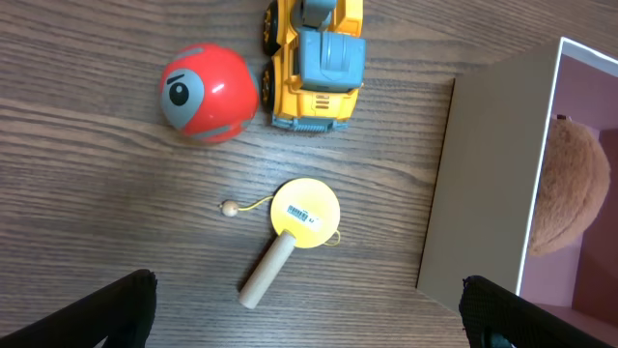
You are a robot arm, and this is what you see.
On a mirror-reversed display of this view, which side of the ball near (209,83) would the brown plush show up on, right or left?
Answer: left
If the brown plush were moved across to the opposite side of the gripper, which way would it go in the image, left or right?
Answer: left
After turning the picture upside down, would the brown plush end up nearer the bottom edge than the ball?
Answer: no
